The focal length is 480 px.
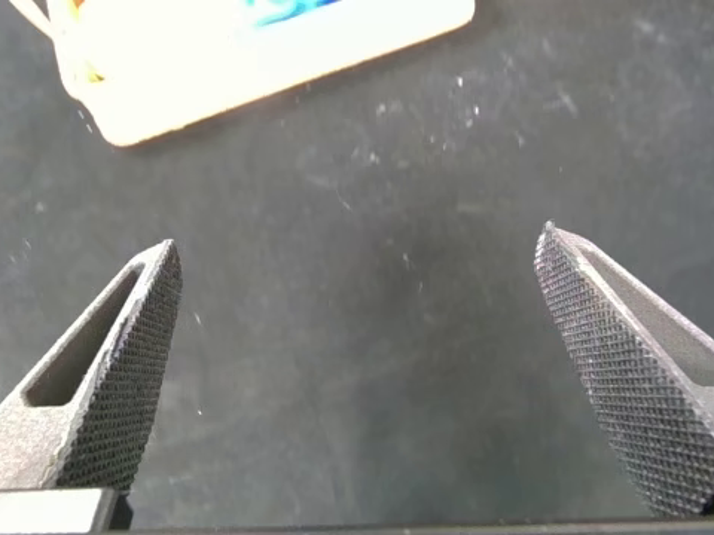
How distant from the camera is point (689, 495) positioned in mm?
78

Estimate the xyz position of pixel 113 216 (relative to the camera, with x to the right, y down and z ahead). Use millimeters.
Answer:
(-221, -47, 419)

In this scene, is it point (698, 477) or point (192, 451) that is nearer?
point (698, 477)

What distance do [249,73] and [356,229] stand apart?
0.180m

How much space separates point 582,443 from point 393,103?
32.2cm

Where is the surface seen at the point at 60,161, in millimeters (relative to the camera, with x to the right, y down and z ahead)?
(-290, -104, 444)

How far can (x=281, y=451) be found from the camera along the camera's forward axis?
33.1 centimetres

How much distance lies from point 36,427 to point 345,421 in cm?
28.4

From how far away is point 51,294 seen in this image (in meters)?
0.390

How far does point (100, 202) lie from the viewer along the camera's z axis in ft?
1.393

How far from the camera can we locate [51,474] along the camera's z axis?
63 mm

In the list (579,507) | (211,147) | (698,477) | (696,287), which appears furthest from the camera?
(211,147)

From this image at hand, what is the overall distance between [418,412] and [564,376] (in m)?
0.107

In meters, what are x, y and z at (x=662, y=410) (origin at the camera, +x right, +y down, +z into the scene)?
(0.051, 0.024, 0.084)

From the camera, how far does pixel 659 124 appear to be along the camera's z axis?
43.9 centimetres

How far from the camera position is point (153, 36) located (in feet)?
1.514

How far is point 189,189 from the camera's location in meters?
0.427

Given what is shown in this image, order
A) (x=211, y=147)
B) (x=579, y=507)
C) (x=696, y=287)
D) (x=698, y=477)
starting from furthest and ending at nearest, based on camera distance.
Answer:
(x=211, y=147) > (x=696, y=287) > (x=579, y=507) > (x=698, y=477)

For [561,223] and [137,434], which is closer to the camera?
[137,434]

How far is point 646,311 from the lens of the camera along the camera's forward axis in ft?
0.319

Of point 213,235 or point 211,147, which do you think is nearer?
point 213,235

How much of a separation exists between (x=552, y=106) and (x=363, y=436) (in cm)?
33.5
